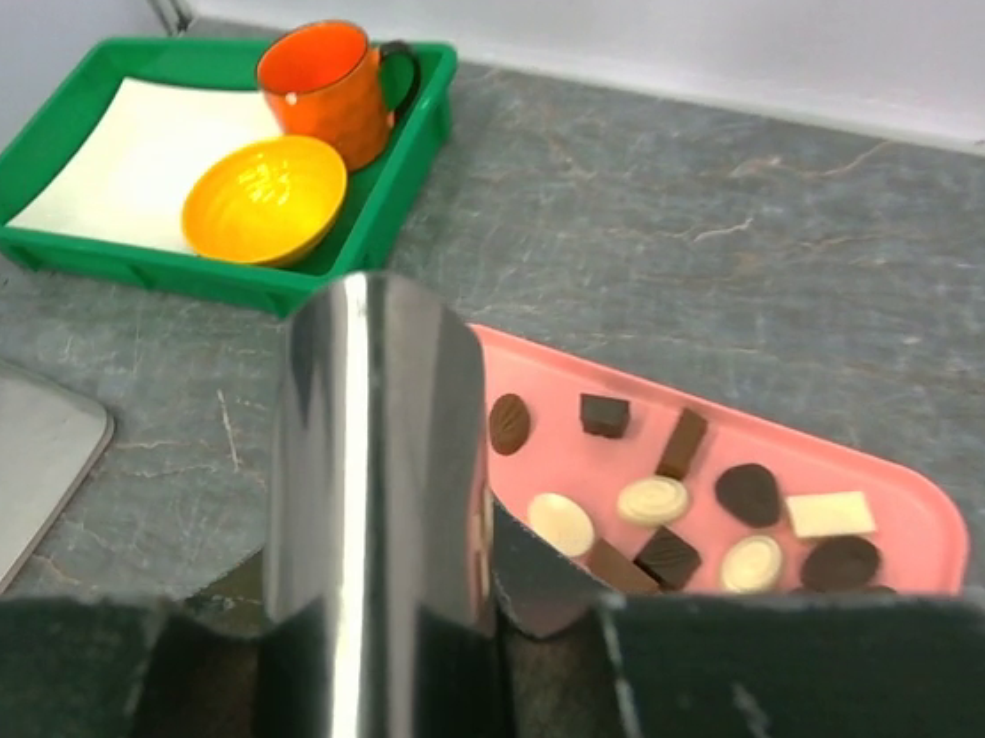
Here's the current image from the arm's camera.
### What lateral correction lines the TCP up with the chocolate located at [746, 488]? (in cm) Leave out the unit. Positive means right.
+17.0

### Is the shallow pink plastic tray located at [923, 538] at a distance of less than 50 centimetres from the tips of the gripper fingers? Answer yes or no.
Yes.

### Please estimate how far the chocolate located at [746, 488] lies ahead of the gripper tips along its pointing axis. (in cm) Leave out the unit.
10.2

